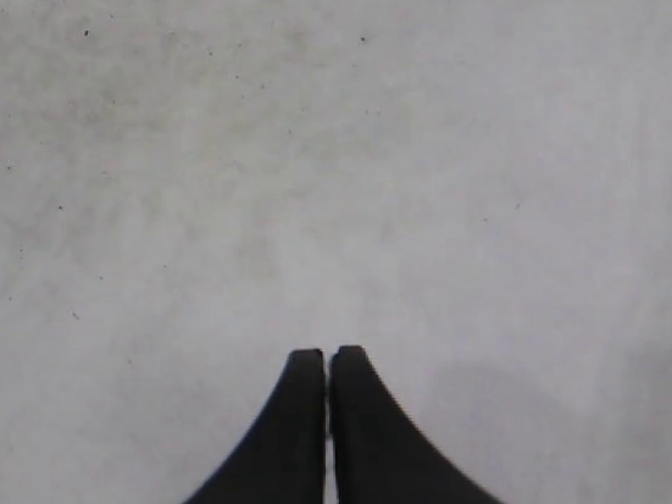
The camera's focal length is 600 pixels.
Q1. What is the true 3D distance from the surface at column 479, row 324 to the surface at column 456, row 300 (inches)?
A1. 0.4 inches

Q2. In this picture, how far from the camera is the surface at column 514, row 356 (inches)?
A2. 7.1 inches

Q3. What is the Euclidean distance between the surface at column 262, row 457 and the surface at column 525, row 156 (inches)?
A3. 6.4 inches

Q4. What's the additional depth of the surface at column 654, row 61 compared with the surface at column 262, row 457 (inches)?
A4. 5.5 inches

